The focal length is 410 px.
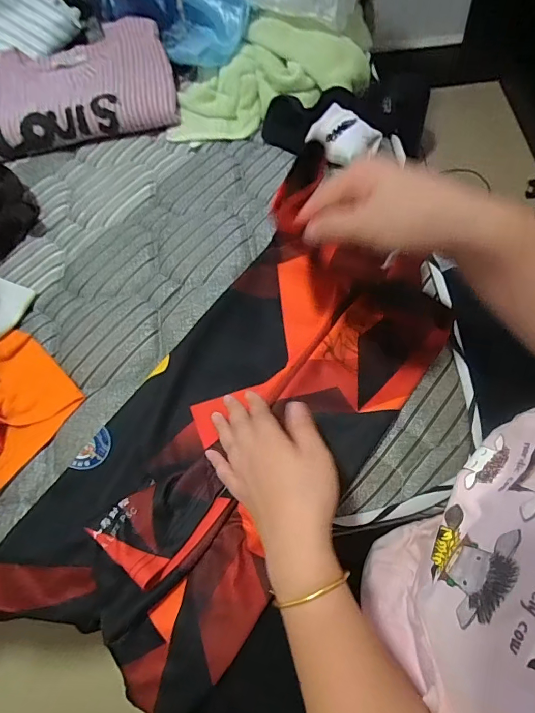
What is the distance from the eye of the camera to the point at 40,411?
1.594ft

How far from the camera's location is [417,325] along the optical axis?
0.459m

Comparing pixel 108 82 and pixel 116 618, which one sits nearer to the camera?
pixel 116 618

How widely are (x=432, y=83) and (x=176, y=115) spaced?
1.197 metres

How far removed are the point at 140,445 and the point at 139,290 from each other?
20.9 cm

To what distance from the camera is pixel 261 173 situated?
2.084 feet

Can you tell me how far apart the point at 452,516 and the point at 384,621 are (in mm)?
149

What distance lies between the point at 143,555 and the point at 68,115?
0.629 metres

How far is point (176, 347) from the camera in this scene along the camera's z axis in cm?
49.2

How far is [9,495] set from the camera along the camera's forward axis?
1.477ft

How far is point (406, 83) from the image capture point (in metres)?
1.454

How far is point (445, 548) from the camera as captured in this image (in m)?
0.280

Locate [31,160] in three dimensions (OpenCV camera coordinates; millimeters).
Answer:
(-341, -275, 716)

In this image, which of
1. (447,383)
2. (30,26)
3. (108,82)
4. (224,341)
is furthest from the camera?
(30,26)

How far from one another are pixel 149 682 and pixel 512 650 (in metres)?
0.329

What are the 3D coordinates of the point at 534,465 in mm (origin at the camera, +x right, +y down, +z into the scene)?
(187, 77, 255)

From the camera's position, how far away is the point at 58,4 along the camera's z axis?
2.807ft

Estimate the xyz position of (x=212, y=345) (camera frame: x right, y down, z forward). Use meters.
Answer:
(-0.059, -0.006, 0.487)

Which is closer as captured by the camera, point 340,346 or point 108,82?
point 340,346

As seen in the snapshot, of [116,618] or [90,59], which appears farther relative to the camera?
[90,59]

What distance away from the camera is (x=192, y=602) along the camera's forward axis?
0.367 metres

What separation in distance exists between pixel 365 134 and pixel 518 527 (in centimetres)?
56.0

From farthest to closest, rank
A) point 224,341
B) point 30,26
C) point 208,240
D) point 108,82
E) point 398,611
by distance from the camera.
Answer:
point 30,26 > point 108,82 > point 208,240 > point 224,341 > point 398,611
